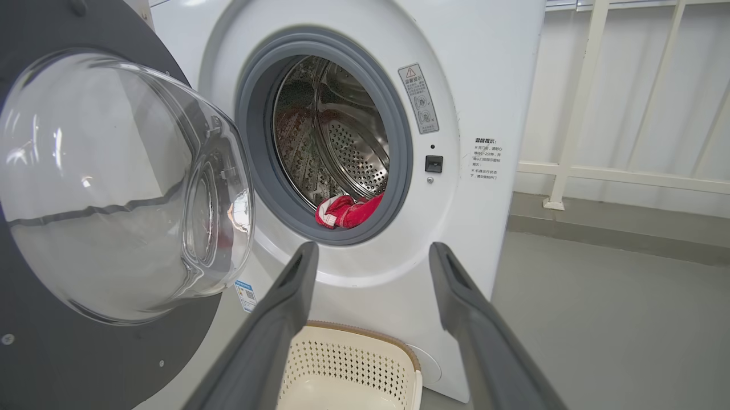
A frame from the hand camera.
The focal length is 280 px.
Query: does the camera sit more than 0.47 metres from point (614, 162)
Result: yes
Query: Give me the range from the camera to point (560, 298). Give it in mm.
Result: approximately 787 millimetres
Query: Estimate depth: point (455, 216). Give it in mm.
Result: approximately 362 millimetres
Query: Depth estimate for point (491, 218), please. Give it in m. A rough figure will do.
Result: approximately 0.34 metres
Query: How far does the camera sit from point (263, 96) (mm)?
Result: approximately 483 millimetres
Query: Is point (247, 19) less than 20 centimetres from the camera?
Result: no
